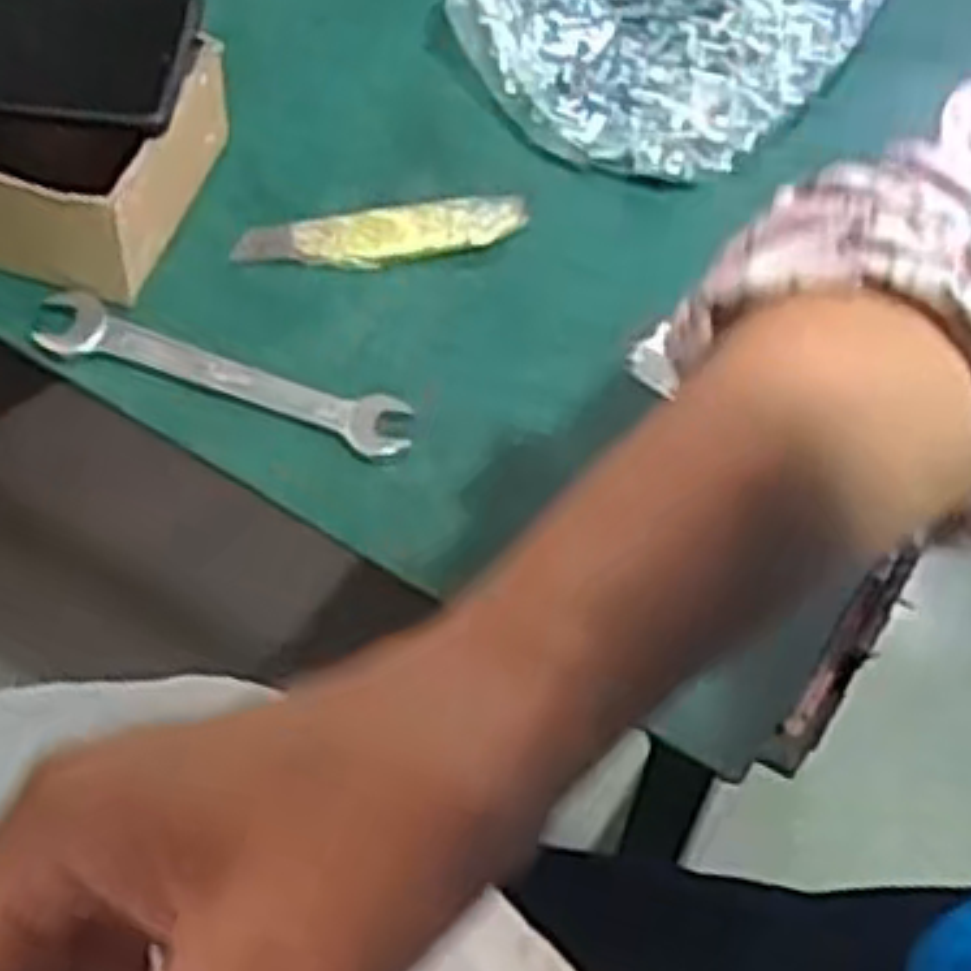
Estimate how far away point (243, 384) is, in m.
0.526
